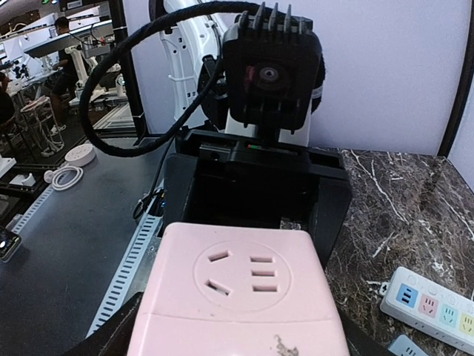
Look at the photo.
> With the pink adapter block at pixel 231,291 as the goal, is the required motion of the white power strip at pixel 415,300 to the left or to the right in the image?
A. left
B. right
A
> Would a robot that picked up the pink adapter block at pixel 231,291 and carried it to the white power strip need to move it farther from the camera or closer to the camera?
A. farther
B. closer
A
